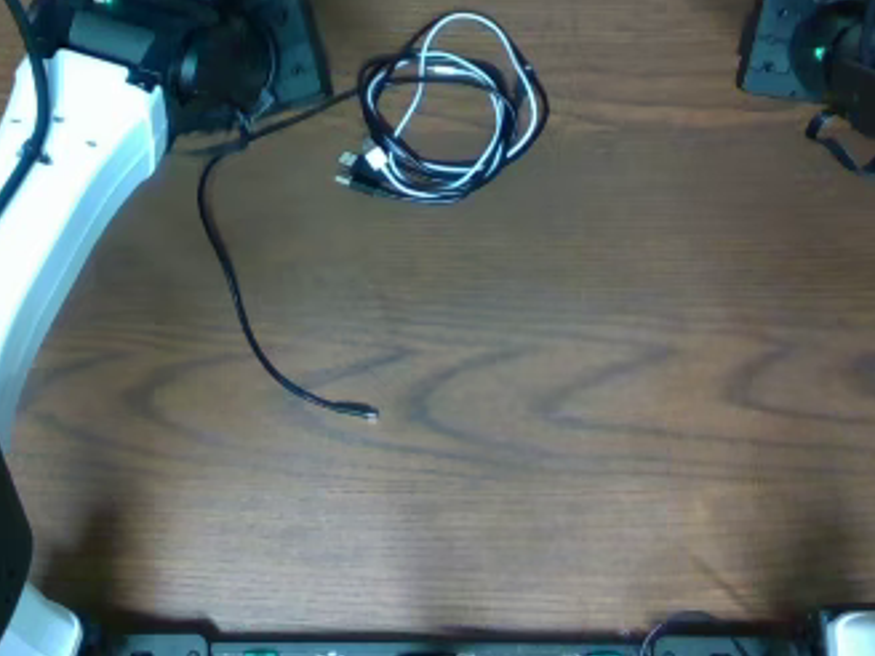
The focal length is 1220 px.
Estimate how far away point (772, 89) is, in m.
0.71
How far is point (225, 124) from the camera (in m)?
0.74
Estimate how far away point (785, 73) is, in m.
0.71
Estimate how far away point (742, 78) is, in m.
0.71
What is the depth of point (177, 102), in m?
0.57
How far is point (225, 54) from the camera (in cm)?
60.4
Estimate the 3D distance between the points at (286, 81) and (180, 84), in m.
0.16
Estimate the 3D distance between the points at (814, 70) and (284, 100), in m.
0.30
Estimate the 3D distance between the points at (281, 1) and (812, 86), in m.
0.30
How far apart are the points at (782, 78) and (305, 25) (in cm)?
27.9
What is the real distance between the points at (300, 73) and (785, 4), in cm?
28.1
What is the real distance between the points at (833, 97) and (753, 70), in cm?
5.9
